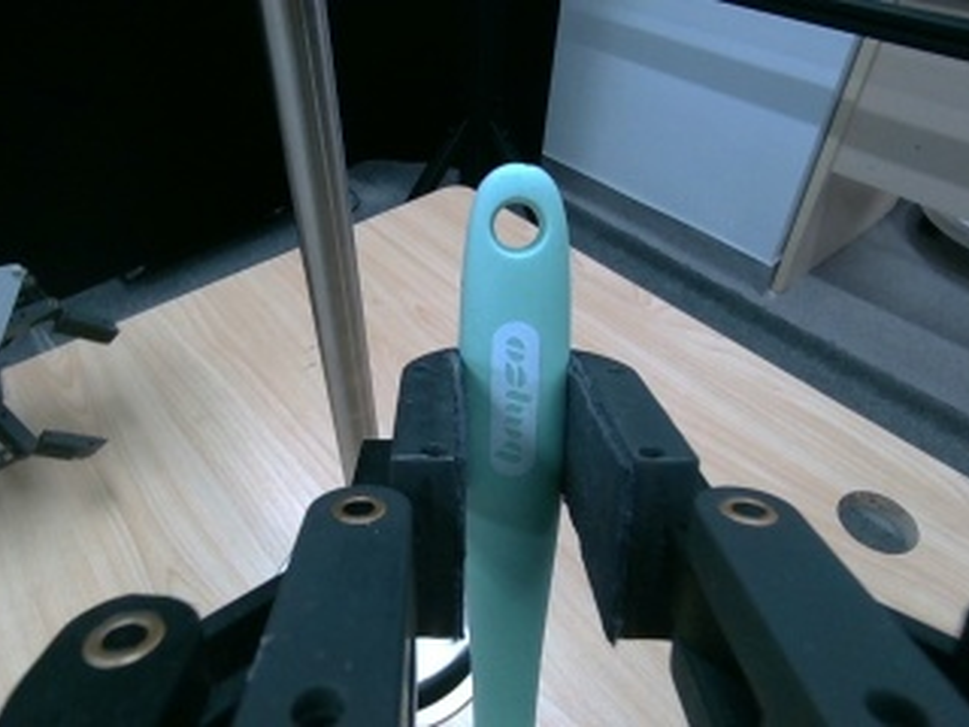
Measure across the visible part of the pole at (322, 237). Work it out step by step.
Physical size ≈ 1.6 cm
Endpoints: (300, 241), (351, 234)
Size in pixels = √((351 − 300)² + (241 − 234)²) = 51 px
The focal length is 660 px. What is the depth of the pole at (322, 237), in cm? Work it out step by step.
Depth = focal length × physical size / size in pixels = 660 × 1.6 / 51 = 20.7 cm
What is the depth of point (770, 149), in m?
1.41
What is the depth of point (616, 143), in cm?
172.7
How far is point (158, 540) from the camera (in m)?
0.44
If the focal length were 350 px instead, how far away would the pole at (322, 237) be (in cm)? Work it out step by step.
Depth = focal length × physical size / size in pixels = 350 × 1.6 / 51 = 11.0 cm
